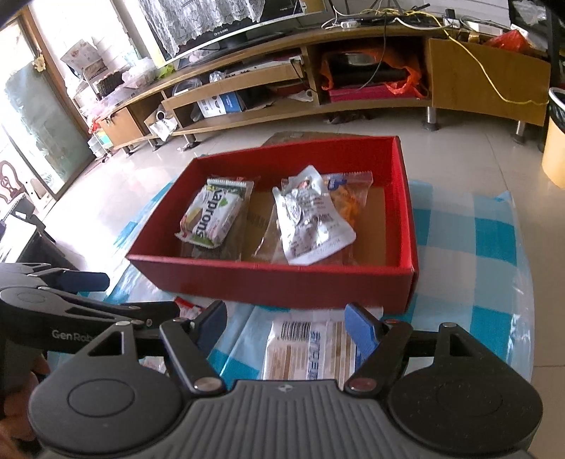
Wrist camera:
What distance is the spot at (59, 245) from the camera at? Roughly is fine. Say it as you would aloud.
One hundred twenty-four centimetres

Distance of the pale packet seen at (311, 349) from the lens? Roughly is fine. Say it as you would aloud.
Nineteen centimetres

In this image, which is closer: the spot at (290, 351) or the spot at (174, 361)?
The spot at (174, 361)

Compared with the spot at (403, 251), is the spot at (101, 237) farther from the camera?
Yep

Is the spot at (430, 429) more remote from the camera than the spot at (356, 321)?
Nope

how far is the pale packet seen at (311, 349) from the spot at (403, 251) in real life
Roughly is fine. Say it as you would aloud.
Eleven centimetres

